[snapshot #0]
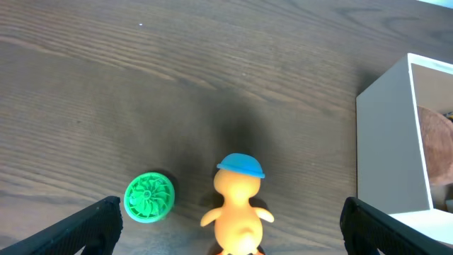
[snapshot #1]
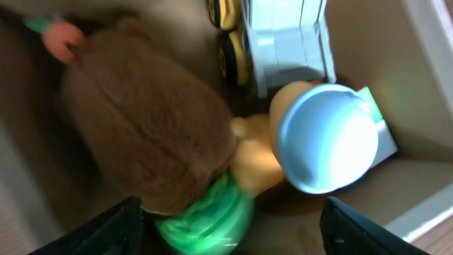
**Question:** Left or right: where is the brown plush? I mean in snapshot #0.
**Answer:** right

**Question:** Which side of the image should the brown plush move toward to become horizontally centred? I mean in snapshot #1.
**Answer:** right

